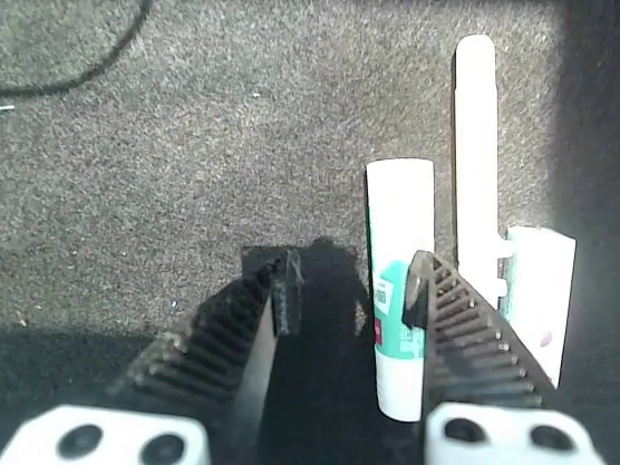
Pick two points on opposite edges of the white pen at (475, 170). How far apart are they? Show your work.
Actual size: about 1.3 cm
Endpoints: (454, 171), (498, 169)
Apparent size = sqrt((498 - 454)^2 + (171 - 169)^2) = 44 px
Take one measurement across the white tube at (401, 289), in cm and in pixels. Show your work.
Actual size: about 8.2 cm
Endpoints: (399, 158), (403, 420)
Apparent size = sqrt((403 - 399)^2 + (420 - 158)^2) = 262 px
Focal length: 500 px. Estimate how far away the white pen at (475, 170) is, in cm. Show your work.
Depth = focal length * actual size / apparent size = 500 * 1.3 / 44 = 14.8 cm
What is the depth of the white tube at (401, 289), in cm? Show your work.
Depth = focal length * actual size / apparent size = 500 * 8.2 / 262 = 15.6 cm
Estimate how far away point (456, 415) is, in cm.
7.5
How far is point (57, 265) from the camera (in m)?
0.168
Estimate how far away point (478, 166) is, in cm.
15.7
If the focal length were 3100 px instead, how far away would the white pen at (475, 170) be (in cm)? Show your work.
Depth = focal length * actual size / apparent size = 3100 * 1.3 / 44 = 91.6 cm
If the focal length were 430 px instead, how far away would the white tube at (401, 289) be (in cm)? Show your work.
Depth = focal length * actual size / apparent size = 430 * 8.2 / 262 = 13.5 cm
